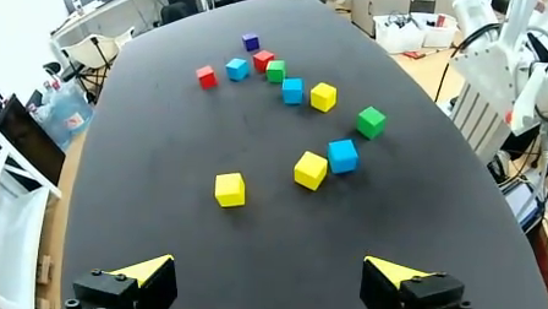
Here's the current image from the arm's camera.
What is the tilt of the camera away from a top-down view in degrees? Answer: around 39 degrees
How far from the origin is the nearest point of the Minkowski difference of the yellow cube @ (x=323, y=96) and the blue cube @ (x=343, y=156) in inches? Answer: around 3.2 in
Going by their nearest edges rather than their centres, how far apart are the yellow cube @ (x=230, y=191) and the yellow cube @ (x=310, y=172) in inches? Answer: around 2.4 in
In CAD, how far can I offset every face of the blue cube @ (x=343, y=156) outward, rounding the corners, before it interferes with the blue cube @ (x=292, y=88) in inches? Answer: around 4.6 in
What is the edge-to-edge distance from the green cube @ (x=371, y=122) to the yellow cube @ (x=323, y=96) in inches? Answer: around 2.0 in
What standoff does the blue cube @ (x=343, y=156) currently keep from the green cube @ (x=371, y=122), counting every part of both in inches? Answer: around 1.7 in
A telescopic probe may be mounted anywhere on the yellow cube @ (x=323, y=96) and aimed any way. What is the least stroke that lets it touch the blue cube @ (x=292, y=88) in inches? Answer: around 0.5 in
